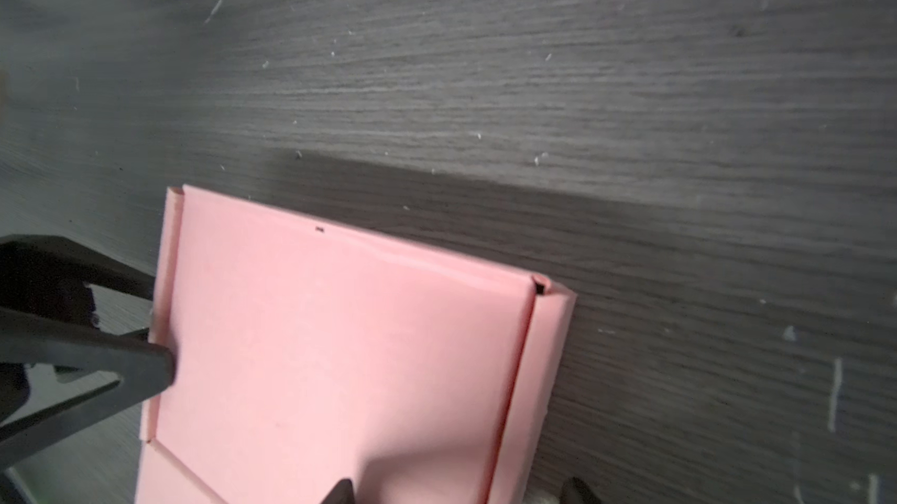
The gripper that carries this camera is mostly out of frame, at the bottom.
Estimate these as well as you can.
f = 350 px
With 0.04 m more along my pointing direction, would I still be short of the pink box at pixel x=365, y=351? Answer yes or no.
no
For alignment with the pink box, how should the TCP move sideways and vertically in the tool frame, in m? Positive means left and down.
+0.025, -0.031
